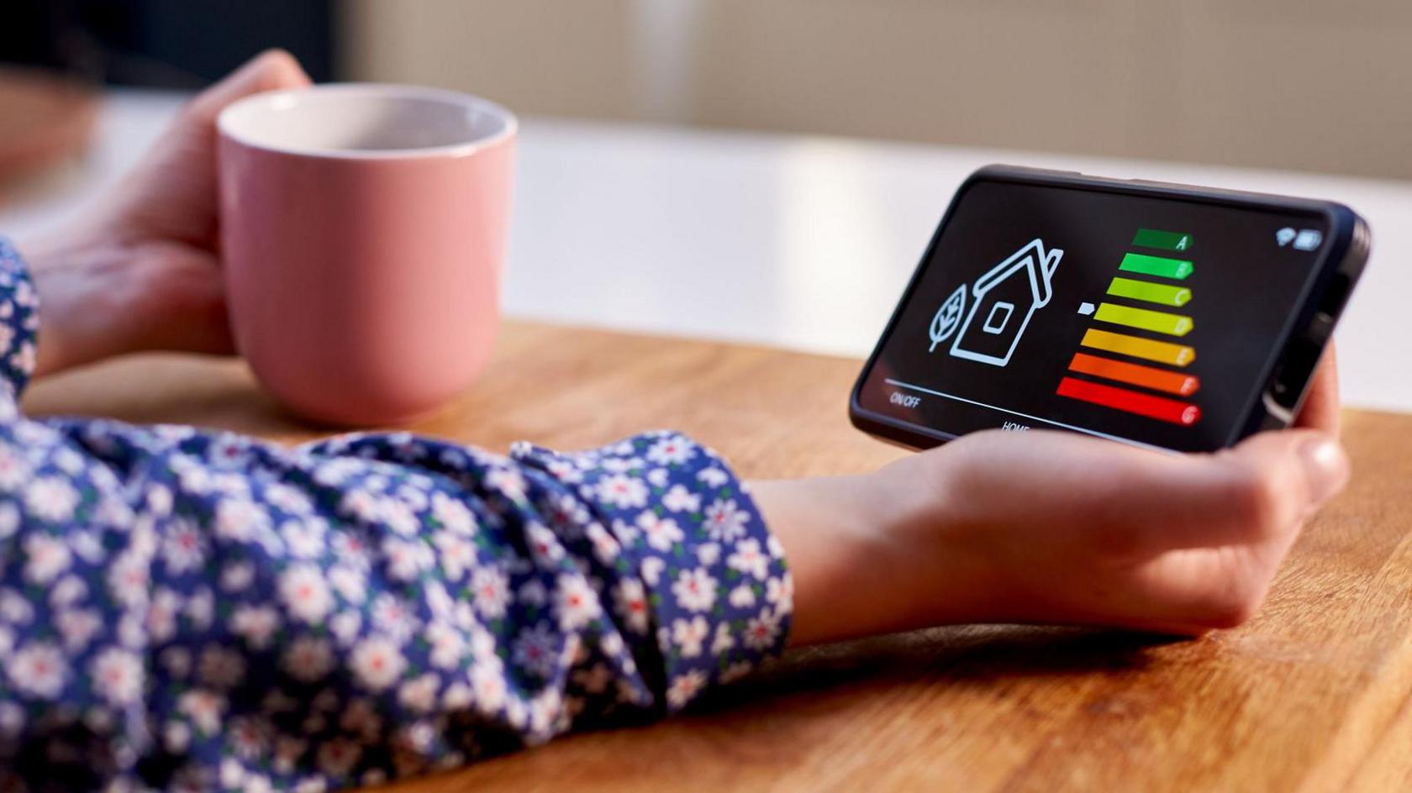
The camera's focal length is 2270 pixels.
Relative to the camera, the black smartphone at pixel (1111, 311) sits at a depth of 55.6 centimeters.
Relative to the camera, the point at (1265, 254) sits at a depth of 53.5 centimeters.
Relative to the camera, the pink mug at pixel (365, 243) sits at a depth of 65.4 centimeters.
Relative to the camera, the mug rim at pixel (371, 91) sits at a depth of 72.2 centimeters.
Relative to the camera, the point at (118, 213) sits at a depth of 76.5 centimeters.
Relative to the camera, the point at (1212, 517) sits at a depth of 49.8 centimeters.
